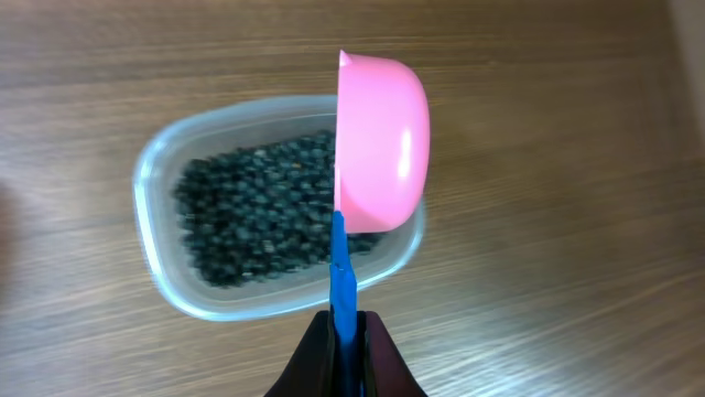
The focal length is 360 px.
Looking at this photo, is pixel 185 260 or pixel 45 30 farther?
pixel 45 30

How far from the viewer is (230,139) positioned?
222 mm

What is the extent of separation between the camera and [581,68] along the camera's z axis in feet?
1.21

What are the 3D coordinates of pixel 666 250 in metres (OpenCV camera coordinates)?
(0.340, 0.057, 0.378)

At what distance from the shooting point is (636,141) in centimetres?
38.0

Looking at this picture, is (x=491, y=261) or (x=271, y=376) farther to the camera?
(x=491, y=261)

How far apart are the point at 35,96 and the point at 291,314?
23.3cm

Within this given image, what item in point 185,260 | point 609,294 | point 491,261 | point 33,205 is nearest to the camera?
point 185,260

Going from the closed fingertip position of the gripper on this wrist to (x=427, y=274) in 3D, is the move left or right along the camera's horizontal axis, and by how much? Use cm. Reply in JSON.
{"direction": "right", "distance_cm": 6.7}

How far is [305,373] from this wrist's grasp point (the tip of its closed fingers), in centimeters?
3.4

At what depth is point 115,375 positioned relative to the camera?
0.781 feet

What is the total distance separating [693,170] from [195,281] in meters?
0.52

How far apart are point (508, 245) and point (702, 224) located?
0.26m

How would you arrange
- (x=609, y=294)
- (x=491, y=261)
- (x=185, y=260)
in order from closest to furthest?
(x=185, y=260) < (x=491, y=261) < (x=609, y=294)

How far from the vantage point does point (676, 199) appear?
15.29 inches

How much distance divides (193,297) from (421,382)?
0.666 feet

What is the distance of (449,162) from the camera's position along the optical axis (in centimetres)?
31.9

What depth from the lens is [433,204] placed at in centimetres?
31.1

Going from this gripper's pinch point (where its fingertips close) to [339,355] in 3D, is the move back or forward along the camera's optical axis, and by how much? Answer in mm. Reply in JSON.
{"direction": "back", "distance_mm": 19}

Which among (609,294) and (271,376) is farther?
(609,294)

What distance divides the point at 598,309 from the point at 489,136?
8.00 inches

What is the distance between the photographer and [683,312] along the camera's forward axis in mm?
376

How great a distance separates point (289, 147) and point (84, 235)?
0.496 feet

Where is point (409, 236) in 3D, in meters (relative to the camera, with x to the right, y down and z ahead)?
(0.038, 0.024, 0.225)

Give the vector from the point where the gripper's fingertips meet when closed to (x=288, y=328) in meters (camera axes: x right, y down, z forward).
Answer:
(-0.046, 0.064, 0.175)

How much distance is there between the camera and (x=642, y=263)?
1.207 ft

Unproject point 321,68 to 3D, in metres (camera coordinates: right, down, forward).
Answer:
(-0.023, -0.106, 0.295)
